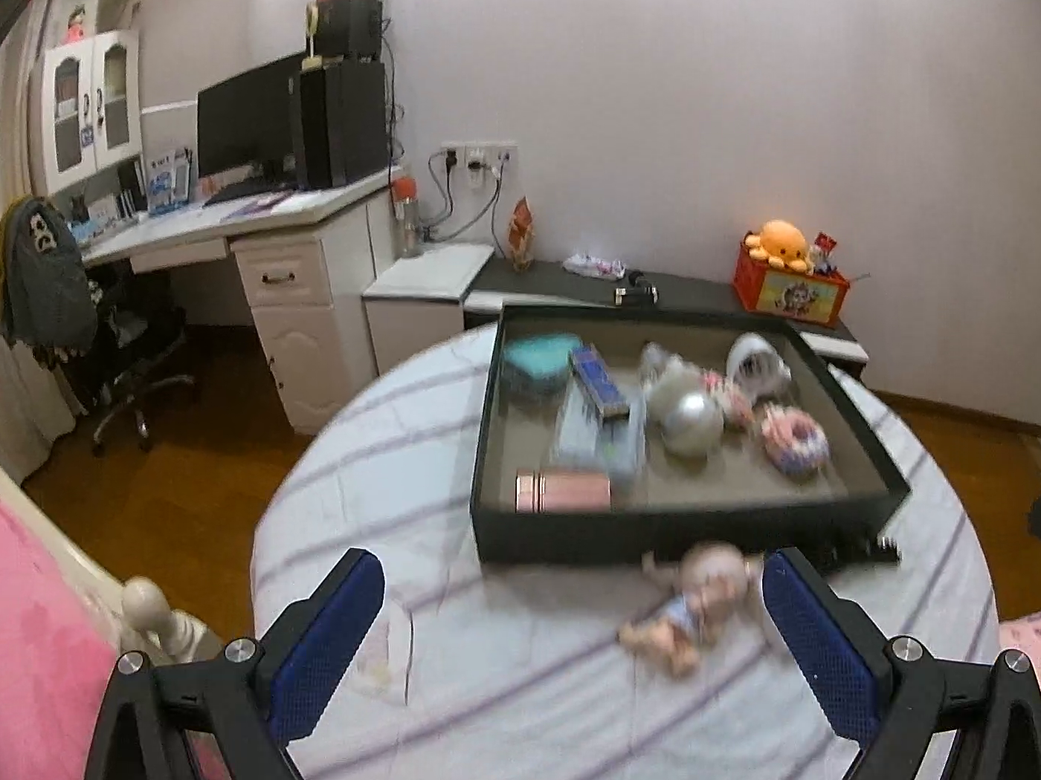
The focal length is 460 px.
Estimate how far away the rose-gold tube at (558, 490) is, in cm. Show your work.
Actual span ≈ 5.3 cm
Endpoints: (514, 492), (610, 489)
Span in the image = √((610 − 514)² + (492 − 489)²) = 96 px
Depth = focal length × actual span / span in the image = 460 × 5.3 / 96 = 25.4 cm
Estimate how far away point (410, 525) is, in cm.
27.2
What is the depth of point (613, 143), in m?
1.205
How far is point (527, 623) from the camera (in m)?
0.230
